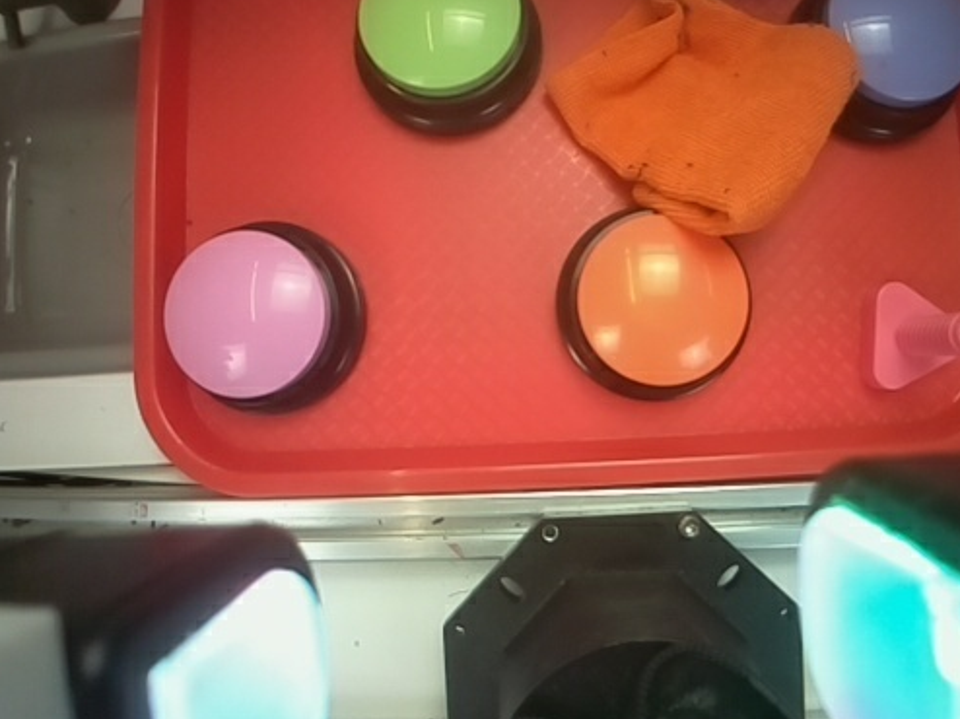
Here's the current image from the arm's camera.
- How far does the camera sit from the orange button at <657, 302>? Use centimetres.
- About 26.3 centimeters.
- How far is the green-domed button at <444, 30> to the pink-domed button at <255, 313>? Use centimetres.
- About 14.3 centimeters.
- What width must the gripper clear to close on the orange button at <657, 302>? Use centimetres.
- About 8.0 centimeters.
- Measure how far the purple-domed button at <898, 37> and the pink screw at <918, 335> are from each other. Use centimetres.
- About 13.0 centimeters.
